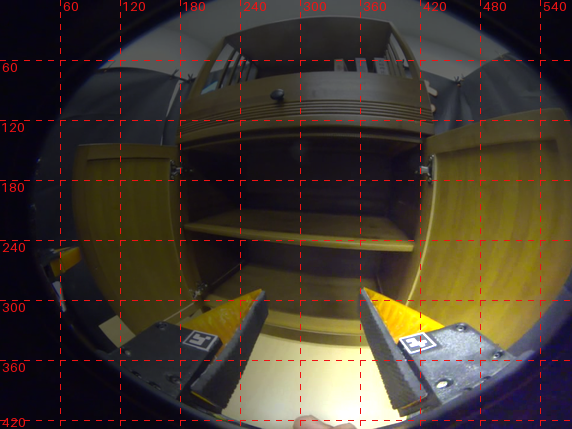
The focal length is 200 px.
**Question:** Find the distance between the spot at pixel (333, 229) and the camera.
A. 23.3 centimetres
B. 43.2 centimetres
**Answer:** B

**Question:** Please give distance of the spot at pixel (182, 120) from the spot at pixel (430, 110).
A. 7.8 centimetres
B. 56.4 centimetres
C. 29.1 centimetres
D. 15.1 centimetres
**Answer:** B

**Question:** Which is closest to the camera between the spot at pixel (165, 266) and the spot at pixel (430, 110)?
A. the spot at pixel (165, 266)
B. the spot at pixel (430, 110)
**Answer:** B

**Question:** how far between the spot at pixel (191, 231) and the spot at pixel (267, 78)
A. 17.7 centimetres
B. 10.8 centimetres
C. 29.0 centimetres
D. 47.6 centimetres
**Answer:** D

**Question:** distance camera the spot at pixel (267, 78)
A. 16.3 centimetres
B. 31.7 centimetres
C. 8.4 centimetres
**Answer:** B

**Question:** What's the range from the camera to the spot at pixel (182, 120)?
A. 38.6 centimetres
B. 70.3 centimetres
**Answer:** A

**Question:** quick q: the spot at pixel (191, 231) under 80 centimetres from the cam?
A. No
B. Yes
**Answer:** B

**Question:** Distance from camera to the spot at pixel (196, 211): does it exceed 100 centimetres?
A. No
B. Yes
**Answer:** A

